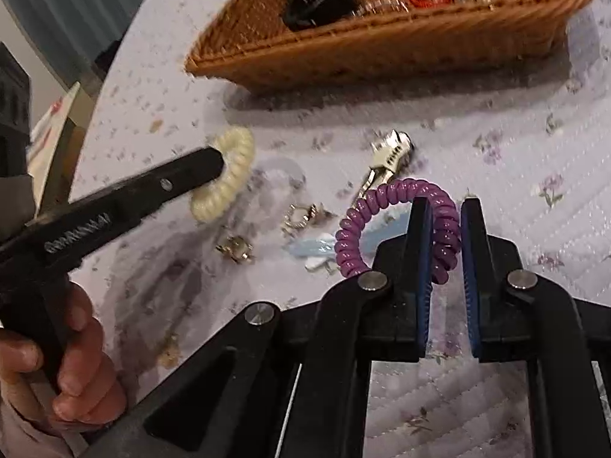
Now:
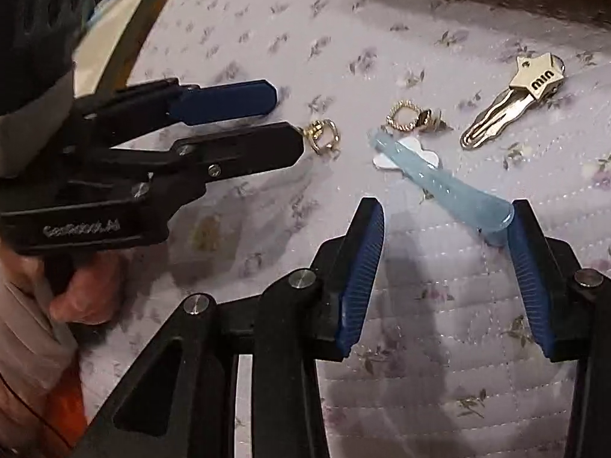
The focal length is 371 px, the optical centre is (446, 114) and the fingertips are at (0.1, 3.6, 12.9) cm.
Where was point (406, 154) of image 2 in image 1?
[307, 243]
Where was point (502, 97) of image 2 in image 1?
[368, 178]
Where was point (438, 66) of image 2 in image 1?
[314, 168]
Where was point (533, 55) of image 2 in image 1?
[386, 136]
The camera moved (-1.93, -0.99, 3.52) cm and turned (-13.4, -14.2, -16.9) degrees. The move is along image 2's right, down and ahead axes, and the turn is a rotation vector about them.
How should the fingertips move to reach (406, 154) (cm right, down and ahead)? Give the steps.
Match in image 1: (307, 243)
Lens distortion: too large to triangulate
Depth ≈ 15.6 cm
Right of the camera = (x - centre x) · depth / focal length = (406 - 446) · 15.6 / 371 = -1.7 cm
Down from the camera = (y - centre y) · depth / focal length = (154 - 114) · 15.6 / 371 = 1.7 cm
From the fingertips = (right, down, depth) - fingertips = (-1.7, 1.7, 15.6) - (0.1, 3.6, 12.9) = (-1.8, -1.9, 2.7) cm
Between the fingers? no
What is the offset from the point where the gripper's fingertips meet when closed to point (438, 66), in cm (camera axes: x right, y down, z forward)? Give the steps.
Match in image 1: (314, 168)
Lens distortion: too large to triangulate
Depth ≈ 18.3 cm
Right of the camera = (x - centre x) · depth / focal length = (438 - 446) · 18.3 / 371 = -0.4 cm
Down from the camera = (y - centre y) · depth / focal length = (66 - 114) · 18.3 / 371 = -2.4 cm
From the fingertips = (right, down, depth) - fingertips = (-0.4, -2.4, 18.3) - (0.1, 3.6, 12.9) = (-0.5, -6.0, 5.4) cm
Between the fingers? no
